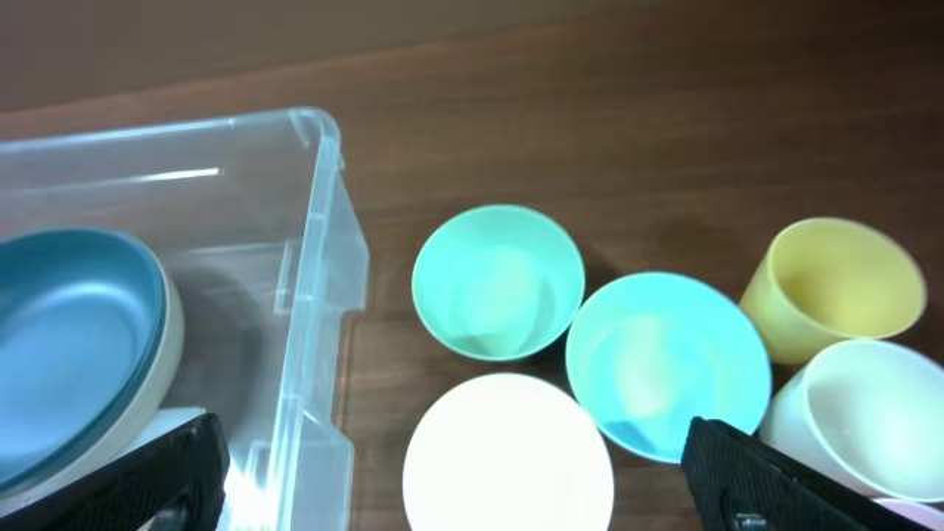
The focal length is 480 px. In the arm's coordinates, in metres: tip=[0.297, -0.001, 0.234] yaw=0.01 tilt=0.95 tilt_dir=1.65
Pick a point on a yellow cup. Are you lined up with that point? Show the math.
Yellow cup: at (829, 288)
Spot straight below the gripper: (504, 505)
Gap right in the picture ≈ 0.219 m
Gap up in the picture ≈ 0.125 m
Picture right, in the arm's axes = (cos(yaw), sin(yaw)) = (cos(0.01), sin(0.01)) = (1.000, 0.010)
Picture up, in the arm's axes = (-sin(yaw), cos(yaw)) = (-0.010, 1.000)
Move = gap right × picture right + gap up × picture up = 0.219 × (1.000, 0.010) + 0.125 × (-0.010, 1.000) = (0.218, 0.127) m
Target = tip + move = (0.297, -0.001) + (0.218, 0.127) = (0.515, 0.126) m
Distance to move = √(0.218² + 0.127²) = 0.252 m
Lined up (within 0.02 m)? 0.252 ≥ 0.02, so no
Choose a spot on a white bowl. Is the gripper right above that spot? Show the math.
White bowl: at (505, 449)
Spot straight below the gripper: (504, 505)
Gap right in the picture ≈ 0.001 m
Gap up in the picture ≈ 0.034 m
Picture right, in the arm's axes = (cos(yaw), sin(yaw)) = (cos(0.01), sin(0.01)) = (1.000, 0.010)
Picture up, in the arm's axes = (-sin(yaw), cos(yaw)) = (-0.010, 1.000)
Move = gap right × picture right + gap up × picture up = 0.001 × (1.000, 0.010) + 0.034 × (-0.010, 1.000) = (0.001, 0.034) m
Target = tip + move = (0.297, -0.001) + (0.001, 0.034) = (0.298, 0.033) m
Distance to move = √(0.001² + 0.034²) = 0.034 m
Lined up (within 0.02 m)? 0.034 ≥ 0.02, so no
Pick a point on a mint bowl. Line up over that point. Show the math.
Mint bowl: at (497, 280)
Spot straight below the gripper: (504, 505)
Gap right in the picture ≈ 0.000 m
Gap up in the picture ≈ 0.160 m
Picture right, in the arm's axes = (cos(yaw), sin(yaw)) = (cos(0.01), sin(0.01)) = (1.000, 0.010)
Picture up, in the arm's axes = (-sin(yaw), cos(yaw)) = (-0.010, 1.000)
Move = gap right × picture right + gap up × picture up = 0.000 × (1.000, 0.010) + 0.160 × (-0.010, 1.000) = (-0.002, 0.160) m
Target = tip + move = (0.297, -0.001) + (-0.002, 0.160) = (0.295, 0.159) m
Distance to move = √((-0.002)² + 0.160²) = 0.160 m
Lined up before moving (within 0.02 m)? 0.160 ≥ 0.02, so no
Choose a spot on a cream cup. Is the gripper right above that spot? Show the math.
Cream cup: at (870, 421)
Spot straight below the gripper: (504, 505)
Gap right in the picture ≈ 0.222 m
Gap up in the picture ≈ 0.044 m
Picture right, in the arm's axes = (cos(yaw), sin(yaw)) = (cos(0.01), sin(0.01)) = (1.000, 0.010)
Picture up, in the arm's axes = (-sin(yaw), cos(yaw)) = (-0.010, 1.000)
Move = gap right × picture right + gap up × picture up = 0.222 × (1.000, 0.010) + 0.044 × (-0.010, 1.000) = (0.222, 0.046) m
Target = tip + move = (0.297, -0.001) + (0.222, 0.046) = (0.519, 0.045) m
Distance to move = √(0.222² + 0.046²) = 0.227 m
Lined up (within 0.02 m)? 0.227 ≥ 0.02, so no
